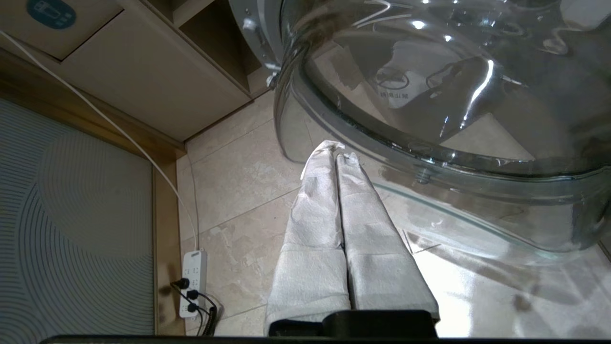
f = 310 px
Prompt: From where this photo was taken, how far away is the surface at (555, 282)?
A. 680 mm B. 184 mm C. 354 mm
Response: A. 680 mm

